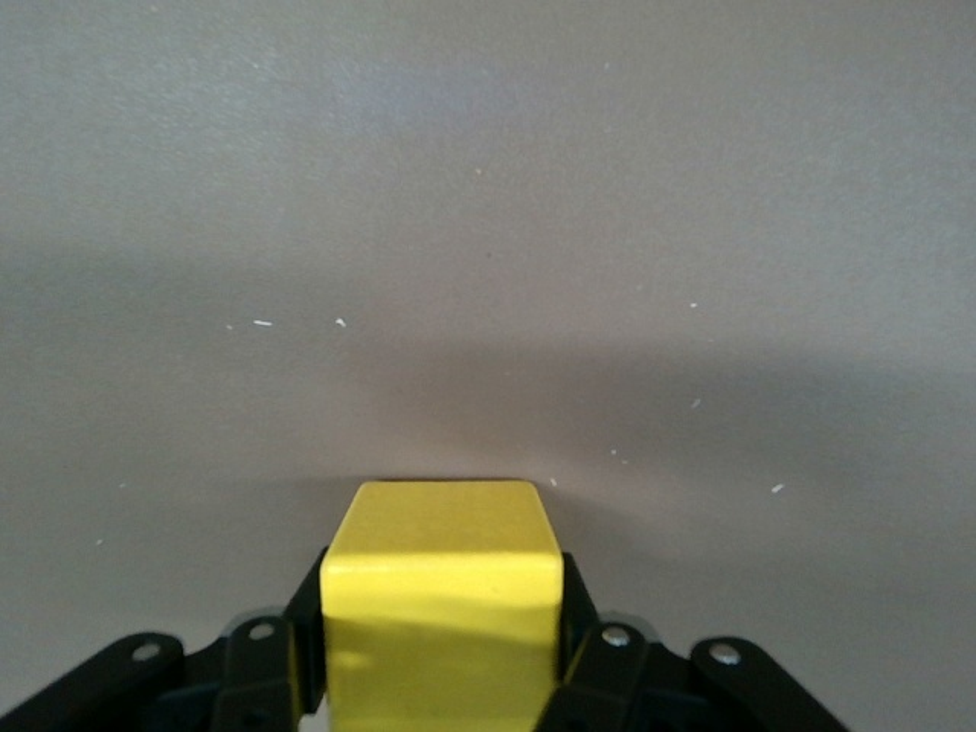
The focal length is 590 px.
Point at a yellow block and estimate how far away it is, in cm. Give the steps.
Location: (443, 572)
Opposite edges: (324, 606), (558, 606)
Size in the image = 558 − 324 = 234 px
Actual size ≈ 5.0 cm
Distance from the camera = focal length × actual size / size in the image = 590 × 5.0 / 234 = 12.6 cm
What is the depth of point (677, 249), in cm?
15.4
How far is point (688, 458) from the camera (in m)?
0.166
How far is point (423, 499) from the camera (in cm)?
15.7
